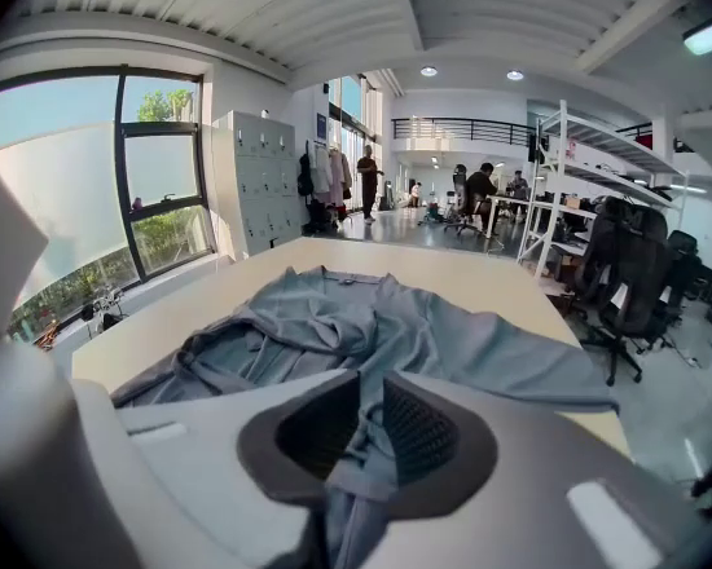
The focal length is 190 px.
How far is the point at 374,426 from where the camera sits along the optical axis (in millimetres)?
169

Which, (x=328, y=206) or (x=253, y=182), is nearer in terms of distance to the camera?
(x=253, y=182)

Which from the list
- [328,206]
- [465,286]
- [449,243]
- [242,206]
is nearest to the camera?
[465,286]

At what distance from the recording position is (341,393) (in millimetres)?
86

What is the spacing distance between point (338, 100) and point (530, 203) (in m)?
4.572

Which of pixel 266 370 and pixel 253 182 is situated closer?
pixel 266 370

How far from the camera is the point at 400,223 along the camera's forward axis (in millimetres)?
3979

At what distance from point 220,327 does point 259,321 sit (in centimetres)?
7.2

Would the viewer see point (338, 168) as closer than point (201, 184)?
No

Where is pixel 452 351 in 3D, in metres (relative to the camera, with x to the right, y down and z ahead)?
(0.143, 0.102, 0.267)

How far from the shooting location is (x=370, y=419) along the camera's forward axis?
7.01 inches

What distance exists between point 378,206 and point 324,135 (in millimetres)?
3131

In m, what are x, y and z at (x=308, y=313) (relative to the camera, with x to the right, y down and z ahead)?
(-0.091, 0.056, 0.373)

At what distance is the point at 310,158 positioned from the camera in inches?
103.47

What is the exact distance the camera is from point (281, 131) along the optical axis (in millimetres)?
1824

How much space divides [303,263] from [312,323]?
1.198 ft

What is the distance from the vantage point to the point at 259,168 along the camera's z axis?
5.708ft

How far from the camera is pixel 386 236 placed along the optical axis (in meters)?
3.054

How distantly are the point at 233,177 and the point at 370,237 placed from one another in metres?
2.016

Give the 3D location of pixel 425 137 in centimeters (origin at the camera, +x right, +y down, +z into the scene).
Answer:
(210.9, -458.3, 493.5)

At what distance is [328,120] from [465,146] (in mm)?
4719

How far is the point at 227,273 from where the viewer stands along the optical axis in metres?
0.587

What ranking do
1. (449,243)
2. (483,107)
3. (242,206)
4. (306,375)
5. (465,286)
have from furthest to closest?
(483,107) → (449,243) → (242,206) → (465,286) → (306,375)
